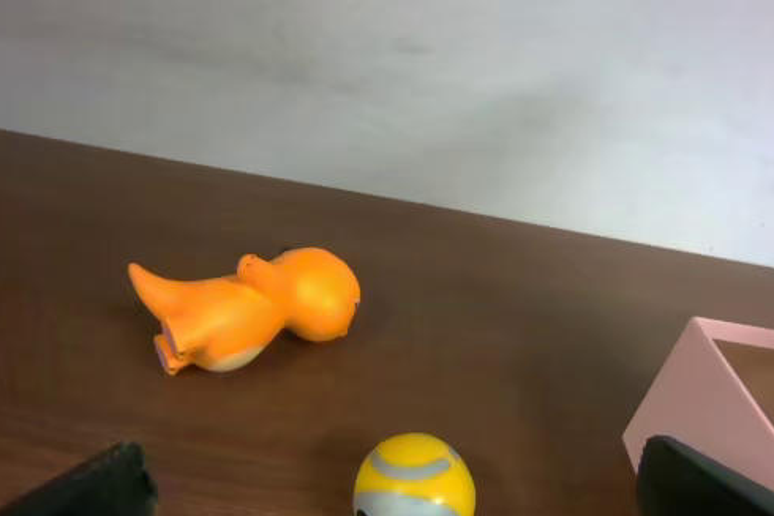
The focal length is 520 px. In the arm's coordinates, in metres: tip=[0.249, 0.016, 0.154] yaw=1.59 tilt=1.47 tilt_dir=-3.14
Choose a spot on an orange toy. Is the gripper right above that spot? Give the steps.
Orange toy: pixel (225, 314)
Where the gripper would land: below the image
Offset right in the image ≈ -0.087 m
Offset up in the image ≈ 0.187 m
Image right, in the arm's axes = (cos(yaw), sin(yaw)) = (cos(1.59), sin(1.59)) = (-0.019, 1.000)
Image up, in the arm's axes = (-sin(yaw), cos(yaw)) = (-1.000, -0.019)
Move = offset right × image right + offset up × image up = -0.087 × (-0.019, 1.000) + 0.187 × (-1.000, -0.019) = (-0.185, -0.091) m
New position = tip + move = (0.249, 0.016) + (-0.185, -0.091) = (0.064, -0.075) m
Distance to move = √((-0.185)² + (-0.091)²) = 0.206 m
Lined up (within 0.02 m)? 0.206 ≥ 0.02, so no
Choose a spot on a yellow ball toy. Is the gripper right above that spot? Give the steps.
Yellow ball toy: pixel (414, 496)
Where the gripper would land: below the image
Offset right in the image ≈ 0.027 m
Offset up in the image ≈ 0.079 m
Image right, in the arm's axes = (cos(yaw), sin(yaw)) = (cos(1.59), sin(1.59)) = (-0.019, 1.000)
Image up, in the arm's axes = (-sin(yaw), cos(yaw)) = (-1.000, -0.019)
Move = offset right × image right + offset up × image up = 0.027 × (-0.019, 1.000) + 0.079 × (-1.000, -0.019) = (-0.080, 0.025) m
New position = tip + move = (0.249, 0.016) + (-0.080, 0.025) = (0.169, 0.041) m
Distance to move = √((-0.080)² + 0.025²) = 0.084 m
Lined up (within 0.02 m)? 0.084 ≥ 0.02, so no
